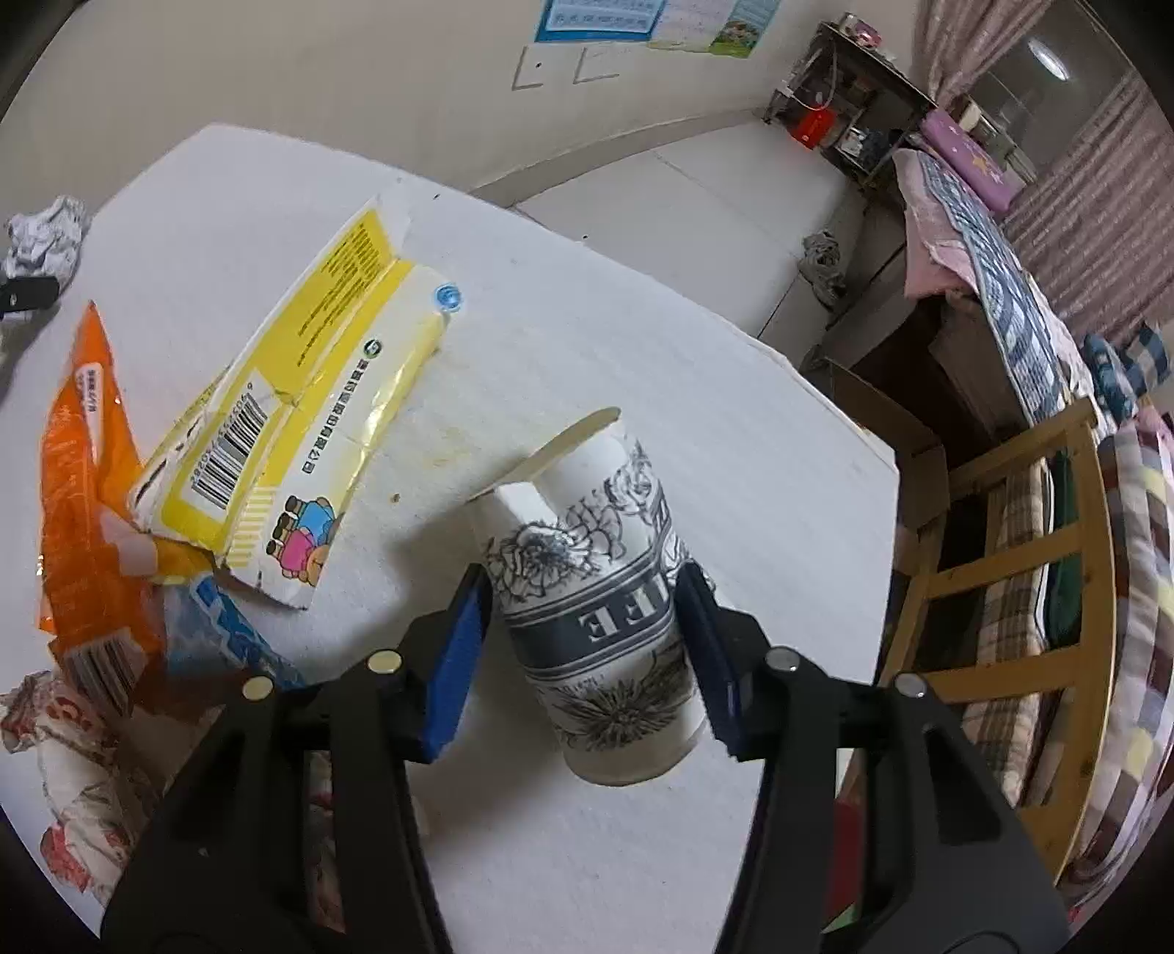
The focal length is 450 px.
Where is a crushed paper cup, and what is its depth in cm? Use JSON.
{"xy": [587, 587], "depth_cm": 9.4}
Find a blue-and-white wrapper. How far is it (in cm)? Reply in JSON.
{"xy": [219, 624], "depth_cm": 7.1}
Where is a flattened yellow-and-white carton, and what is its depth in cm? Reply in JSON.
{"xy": [293, 388], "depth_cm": 10.2}
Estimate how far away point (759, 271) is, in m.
1.014
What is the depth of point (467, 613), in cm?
9.5
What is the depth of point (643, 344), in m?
0.187
